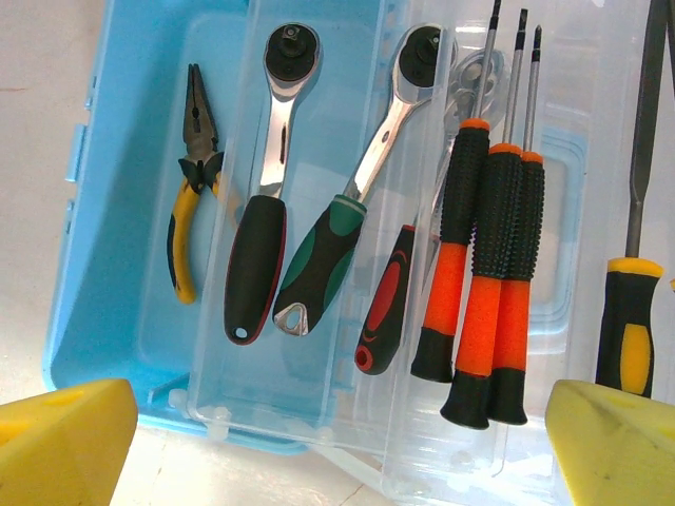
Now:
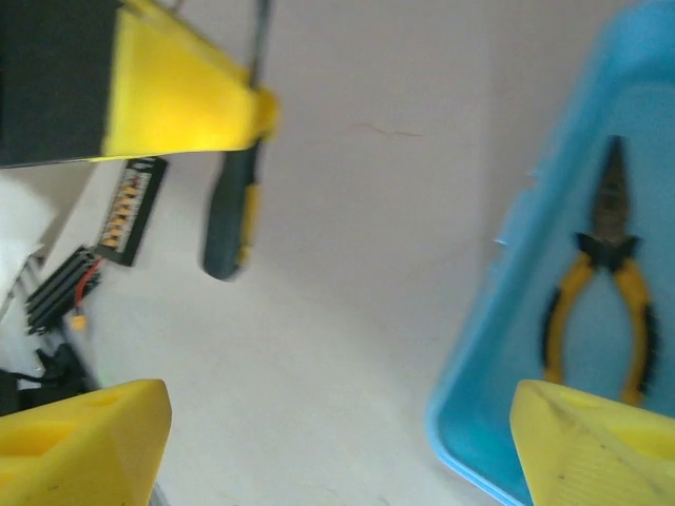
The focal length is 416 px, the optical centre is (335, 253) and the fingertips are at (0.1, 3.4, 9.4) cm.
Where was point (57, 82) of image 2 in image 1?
out of view
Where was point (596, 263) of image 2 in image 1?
[197, 184]
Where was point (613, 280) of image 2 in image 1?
[215, 196]
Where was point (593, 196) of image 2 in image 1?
[184, 123]
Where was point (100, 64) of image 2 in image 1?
out of view
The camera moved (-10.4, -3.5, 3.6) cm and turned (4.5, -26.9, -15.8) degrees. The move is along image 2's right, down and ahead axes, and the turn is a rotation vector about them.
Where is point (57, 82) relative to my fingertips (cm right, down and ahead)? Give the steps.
In image 1: out of view, so can't triangulate
Depth by eye: about 10.2 cm
Right of the camera = (x - centre x) * depth / focal length = (57 - 335) * 10.2 / 416 = -6.8 cm
Down from the camera = (y - centre y) * depth / focal length = (82 - 253) * 10.2 / 416 = -4.2 cm
From the fingertips = (right, down, depth) - fingertips = (-6.8, -4.2, 10.2) - (0.1, 3.4, 9.4) = (-6.9, -7.6, 0.8) cm
Between the fingers? no
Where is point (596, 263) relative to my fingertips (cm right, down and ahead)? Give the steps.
In image 1: (197, 184)
Lens distortion: small
Corrected for the turn = (197, 184) rotated by (-4.5, 26.9, 15.8) degrees = (414, 212)
Shift in x = 414 - 596 = -182 px
Pixels from centre = 414 - 335 = 79 px
Depth = (focal length * move right - pixels from centre * move ahead) / shift = (416 * (-10.4) - 79 * 3.6) / (-182) = (-4326.4 - 284.4) / (-182) = -4610.8 / (-182) = 25.3 cm
Right of the camera: about 16.1 cm
Down from the camera: about 0.6 cm
From the fingertips = (right, down, depth) - fingertips = (16.1, 0.6, 25.3) - (0.1, 3.4, 9.4) = (16.0, -2.8, 15.9) cm
Between the fingers? no
